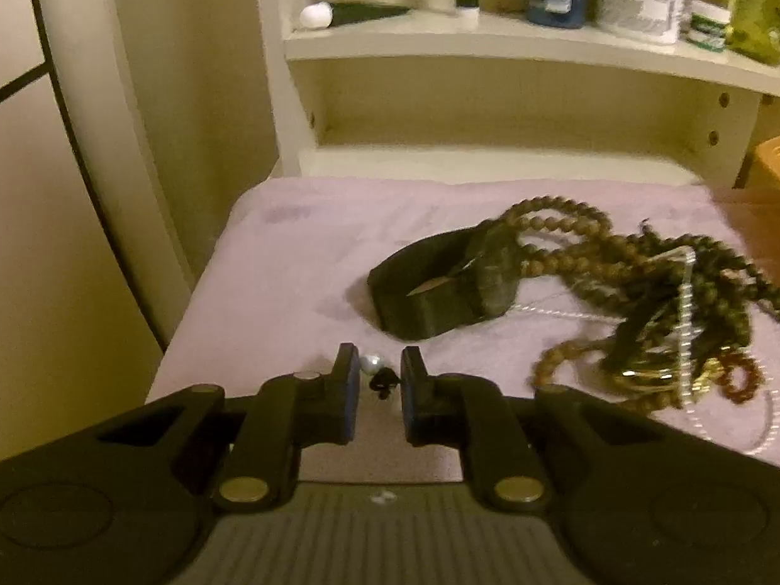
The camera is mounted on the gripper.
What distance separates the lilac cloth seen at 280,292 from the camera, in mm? 216 mm.
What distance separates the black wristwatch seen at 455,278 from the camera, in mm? 186 mm.
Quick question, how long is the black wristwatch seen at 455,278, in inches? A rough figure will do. 3 in.
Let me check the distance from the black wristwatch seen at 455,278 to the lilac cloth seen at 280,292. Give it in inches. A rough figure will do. 3 in.
